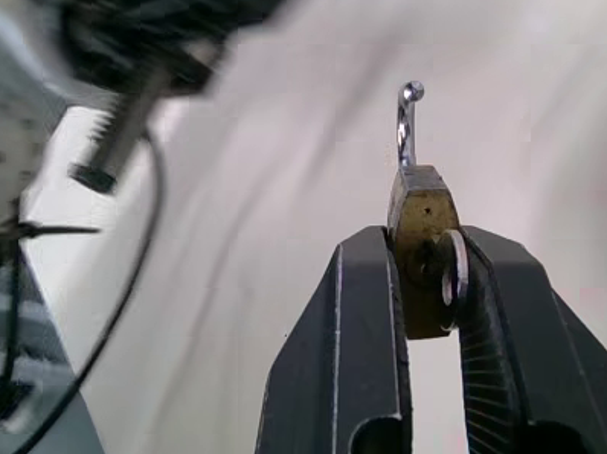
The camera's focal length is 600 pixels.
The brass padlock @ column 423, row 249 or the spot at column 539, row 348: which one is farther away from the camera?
The brass padlock @ column 423, row 249 is more distant.

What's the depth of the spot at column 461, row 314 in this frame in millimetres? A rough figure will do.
Looks like 82 mm.

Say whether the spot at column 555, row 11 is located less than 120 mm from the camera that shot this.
no

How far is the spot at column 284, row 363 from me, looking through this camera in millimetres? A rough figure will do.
It's about 69 mm away.

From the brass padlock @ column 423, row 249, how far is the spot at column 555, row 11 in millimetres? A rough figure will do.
approx 176 mm

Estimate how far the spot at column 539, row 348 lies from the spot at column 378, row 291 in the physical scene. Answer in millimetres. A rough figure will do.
Roughly 20 mm.

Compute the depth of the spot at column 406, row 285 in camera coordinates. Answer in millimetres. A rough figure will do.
The camera is 91 mm from the spot at column 406, row 285.

